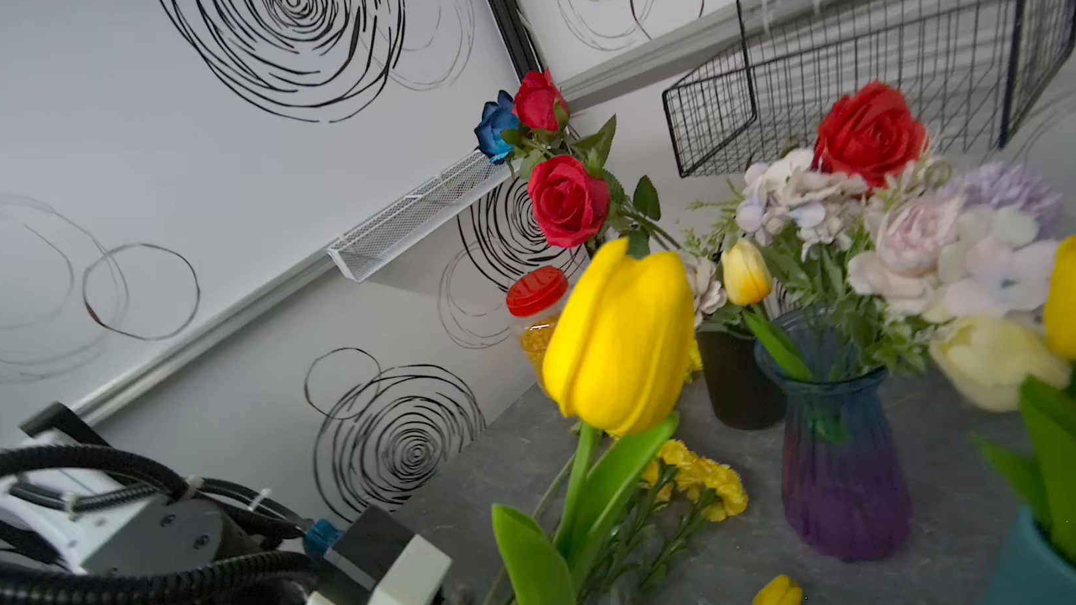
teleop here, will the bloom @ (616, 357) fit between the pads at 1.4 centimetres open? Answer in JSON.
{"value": false}

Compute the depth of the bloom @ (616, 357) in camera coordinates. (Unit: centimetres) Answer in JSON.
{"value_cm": 10.3}

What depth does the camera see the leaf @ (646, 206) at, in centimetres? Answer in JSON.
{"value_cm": 41.6}

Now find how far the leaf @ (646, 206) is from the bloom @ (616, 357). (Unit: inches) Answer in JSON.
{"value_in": 13.7}

